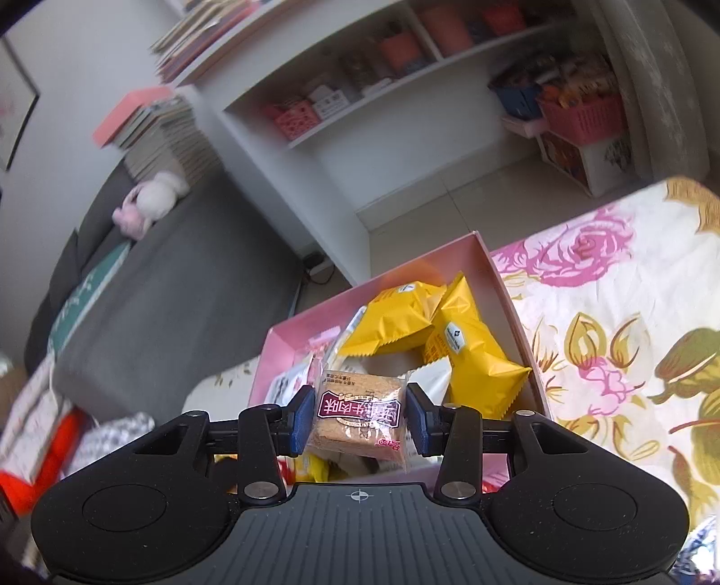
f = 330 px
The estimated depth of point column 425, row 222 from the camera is 1.07 metres.
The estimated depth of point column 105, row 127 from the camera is 0.62 metres.
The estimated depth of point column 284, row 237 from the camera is 1.17 metres.
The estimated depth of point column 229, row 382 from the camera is 0.43 metres.
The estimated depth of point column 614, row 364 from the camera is 0.18 metres.
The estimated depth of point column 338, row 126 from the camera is 0.96 metres.
